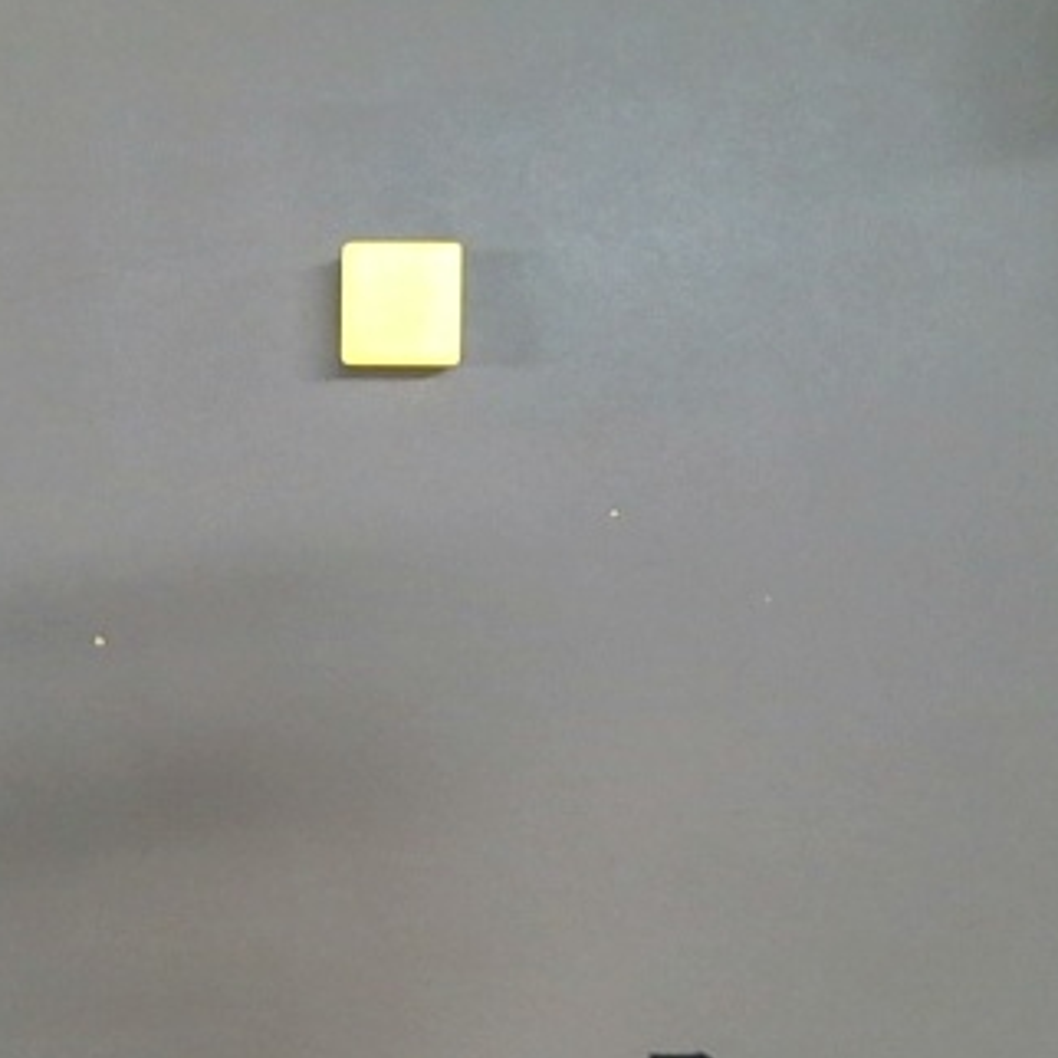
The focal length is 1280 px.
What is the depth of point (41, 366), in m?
0.579
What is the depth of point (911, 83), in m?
0.547
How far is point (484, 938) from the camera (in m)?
0.623
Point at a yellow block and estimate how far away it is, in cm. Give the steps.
Position in the image: (399, 284)
Endpoints: (402, 241), (402, 366)
Span in pixels = 366 − 241 = 125 px
Actual span ≈ 5.1 cm
Depth = focal length × actual span ÷ span in pixels = 1280 × 5.1 ÷ 125 = 52.2 cm
